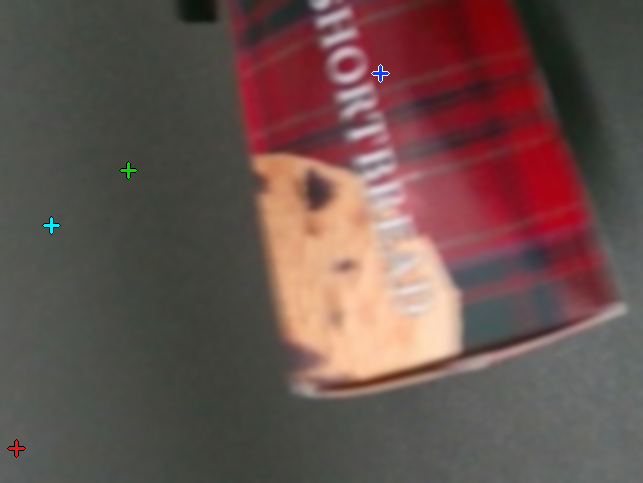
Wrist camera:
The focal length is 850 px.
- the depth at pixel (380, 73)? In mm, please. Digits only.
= 116
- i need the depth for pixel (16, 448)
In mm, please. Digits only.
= 224
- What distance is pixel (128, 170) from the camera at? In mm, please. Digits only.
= 212
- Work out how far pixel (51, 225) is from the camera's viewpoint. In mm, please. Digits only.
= 219
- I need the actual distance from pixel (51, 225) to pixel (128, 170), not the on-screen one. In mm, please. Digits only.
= 27
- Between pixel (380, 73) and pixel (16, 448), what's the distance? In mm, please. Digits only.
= 162
